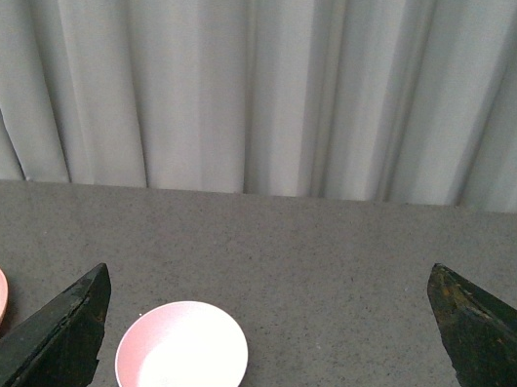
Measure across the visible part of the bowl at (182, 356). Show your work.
Physical span: about 12.4 cm
Opposite edges: (116, 358), (247, 358)
Span in the image = 247 - 116 = 131 px
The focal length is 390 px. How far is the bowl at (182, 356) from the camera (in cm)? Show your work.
Distance = focal length * physical span / span in the image = 390 * 12.4 / 131 = 36.9 cm
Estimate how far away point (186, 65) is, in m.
0.583
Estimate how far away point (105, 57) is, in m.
0.572
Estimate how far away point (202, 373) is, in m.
0.392
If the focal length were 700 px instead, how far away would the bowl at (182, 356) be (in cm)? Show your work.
Distance = focal length * physical span / span in the image = 700 * 12.4 / 131 = 66.3 cm
